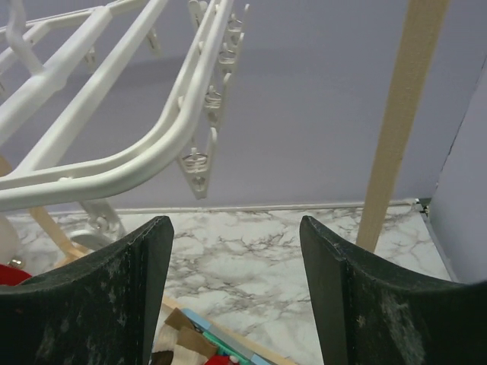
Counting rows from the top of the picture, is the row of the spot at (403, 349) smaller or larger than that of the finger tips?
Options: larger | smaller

larger

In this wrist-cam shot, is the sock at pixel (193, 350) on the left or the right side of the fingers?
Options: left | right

left

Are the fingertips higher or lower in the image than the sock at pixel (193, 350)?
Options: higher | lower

higher

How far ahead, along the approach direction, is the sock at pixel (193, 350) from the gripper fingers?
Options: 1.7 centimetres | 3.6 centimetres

1.7 centimetres

